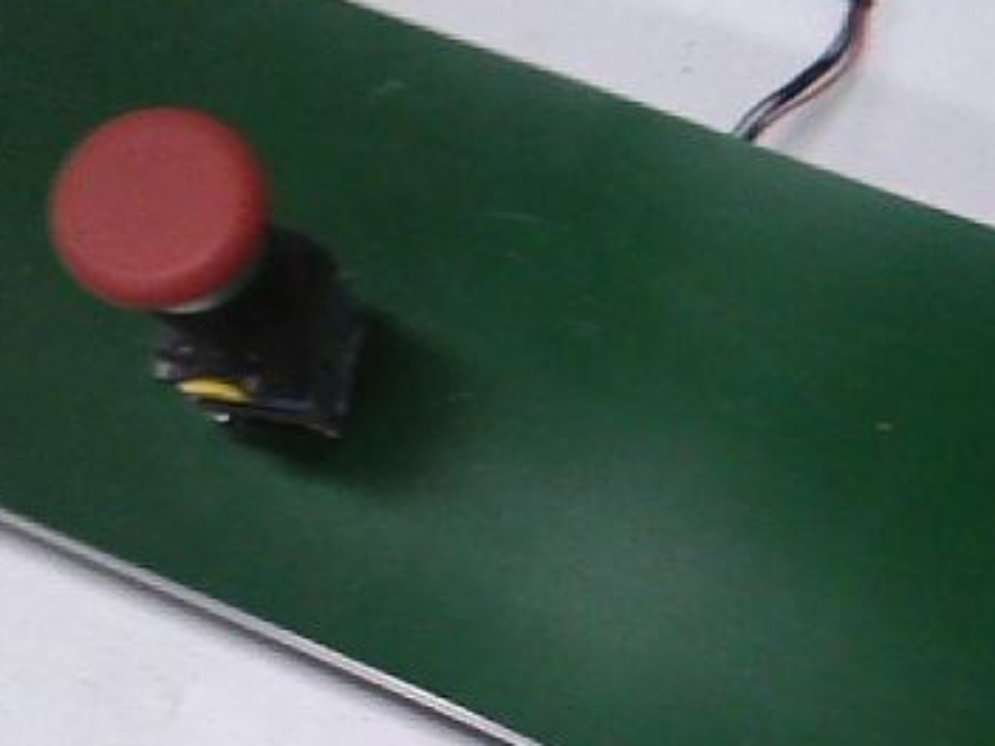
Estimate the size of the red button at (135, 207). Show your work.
Physical size ≈ 3.7 cm
Opposite edges: (49, 207), (267, 207)
Apparent size = 267 - 49 = 218 px
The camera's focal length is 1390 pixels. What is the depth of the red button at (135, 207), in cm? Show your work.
Depth = focal length * physical size / apparent size = 1390 * 3.7 / 218 = 23.6 cm
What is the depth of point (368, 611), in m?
0.298
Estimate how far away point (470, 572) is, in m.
0.300
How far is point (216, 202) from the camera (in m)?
0.241
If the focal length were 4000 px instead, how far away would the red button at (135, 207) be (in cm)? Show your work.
Depth = focal length * physical size / apparent size = 4000 * 3.7 / 218 = 67.9 cm
